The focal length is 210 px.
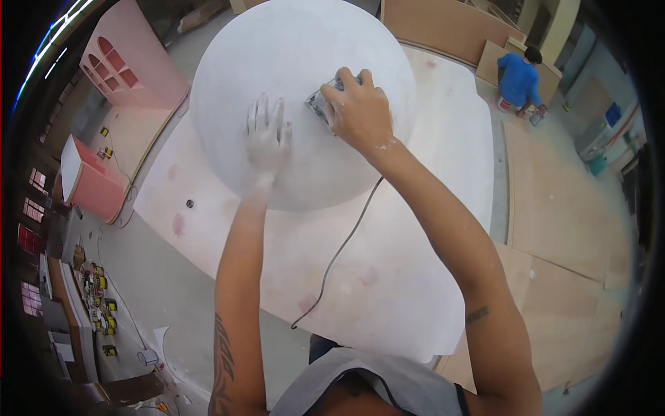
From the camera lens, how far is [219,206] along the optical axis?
2.405 feet

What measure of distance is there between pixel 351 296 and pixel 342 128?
1.610 feet

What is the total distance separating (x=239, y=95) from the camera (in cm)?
40.2

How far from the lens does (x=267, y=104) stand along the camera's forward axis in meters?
0.397

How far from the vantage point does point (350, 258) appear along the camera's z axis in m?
0.621

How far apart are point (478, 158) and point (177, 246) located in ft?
4.745

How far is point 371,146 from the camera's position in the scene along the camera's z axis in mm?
300

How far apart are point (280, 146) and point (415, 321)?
0.635 metres

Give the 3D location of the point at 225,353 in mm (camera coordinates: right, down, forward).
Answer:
(-136, 202, 200)

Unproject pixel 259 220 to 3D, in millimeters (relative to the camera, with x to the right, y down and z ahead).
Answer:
(-129, 40, 379)

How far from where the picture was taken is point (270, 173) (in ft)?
1.416

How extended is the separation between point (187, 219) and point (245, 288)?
0.632m

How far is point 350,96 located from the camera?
0.925 ft

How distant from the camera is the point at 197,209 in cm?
73.2

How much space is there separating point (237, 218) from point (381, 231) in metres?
0.417

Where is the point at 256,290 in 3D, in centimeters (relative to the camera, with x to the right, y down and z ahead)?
(-11.9, 14.9, 31.0)

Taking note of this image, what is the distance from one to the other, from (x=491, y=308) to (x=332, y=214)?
49.3 centimetres

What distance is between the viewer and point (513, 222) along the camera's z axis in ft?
4.285
